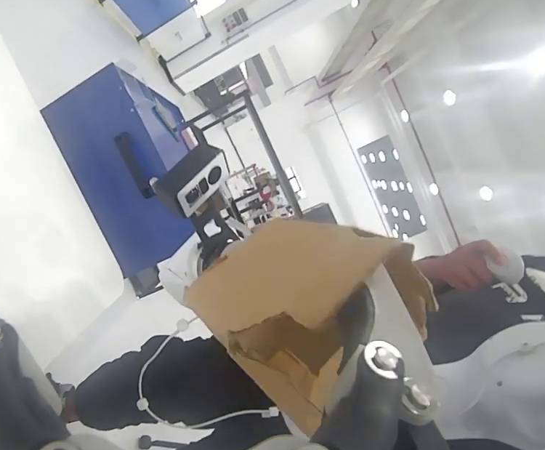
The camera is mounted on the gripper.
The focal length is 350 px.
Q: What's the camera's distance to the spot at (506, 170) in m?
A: About 5.87 m
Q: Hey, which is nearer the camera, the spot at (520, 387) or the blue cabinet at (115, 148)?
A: The spot at (520, 387)
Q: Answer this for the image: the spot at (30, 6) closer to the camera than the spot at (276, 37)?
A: Yes
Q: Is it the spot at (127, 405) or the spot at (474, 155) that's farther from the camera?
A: The spot at (474, 155)
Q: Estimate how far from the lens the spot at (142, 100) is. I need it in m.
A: About 0.74 m
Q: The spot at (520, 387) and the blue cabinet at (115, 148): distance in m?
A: About 0.69 m
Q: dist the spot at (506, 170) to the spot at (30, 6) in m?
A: About 6.34 m
